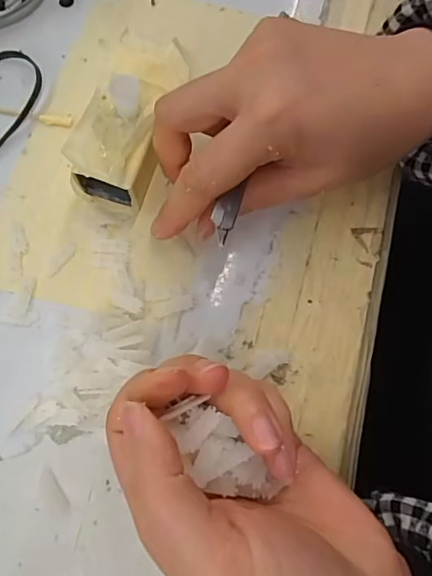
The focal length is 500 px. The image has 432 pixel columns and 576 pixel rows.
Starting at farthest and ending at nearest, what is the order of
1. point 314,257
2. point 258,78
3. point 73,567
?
1. point 314,257
2. point 73,567
3. point 258,78

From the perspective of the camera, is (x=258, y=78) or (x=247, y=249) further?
(x=247, y=249)

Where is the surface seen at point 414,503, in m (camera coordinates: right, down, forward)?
(0.081, 0.087, 0.214)

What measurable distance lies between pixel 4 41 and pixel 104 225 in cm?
13.0

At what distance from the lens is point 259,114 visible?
0.18m

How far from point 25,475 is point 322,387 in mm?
141

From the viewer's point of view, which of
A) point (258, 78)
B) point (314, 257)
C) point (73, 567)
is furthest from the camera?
point (314, 257)

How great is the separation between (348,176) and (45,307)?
0.15 meters

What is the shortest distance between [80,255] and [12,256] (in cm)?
3.4

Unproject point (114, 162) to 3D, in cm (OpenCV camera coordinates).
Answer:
(-4.8, -5.9, 22.5)

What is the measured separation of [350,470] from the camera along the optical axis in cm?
23.6

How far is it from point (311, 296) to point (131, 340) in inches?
3.57

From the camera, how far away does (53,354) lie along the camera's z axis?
0.23 meters

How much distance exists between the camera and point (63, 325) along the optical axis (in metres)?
0.24

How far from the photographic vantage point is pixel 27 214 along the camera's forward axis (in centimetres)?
25.0

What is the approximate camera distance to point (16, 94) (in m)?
0.27

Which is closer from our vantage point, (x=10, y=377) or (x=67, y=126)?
(x=10, y=377)

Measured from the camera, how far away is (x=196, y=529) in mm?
153

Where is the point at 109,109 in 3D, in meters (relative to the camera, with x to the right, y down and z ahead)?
(-0.052, -0.086, 0.231)

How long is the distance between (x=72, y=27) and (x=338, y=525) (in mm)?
279

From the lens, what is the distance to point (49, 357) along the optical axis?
0.23 metres

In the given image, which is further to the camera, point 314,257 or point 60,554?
point 314,257

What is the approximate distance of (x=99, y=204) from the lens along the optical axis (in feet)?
0.82
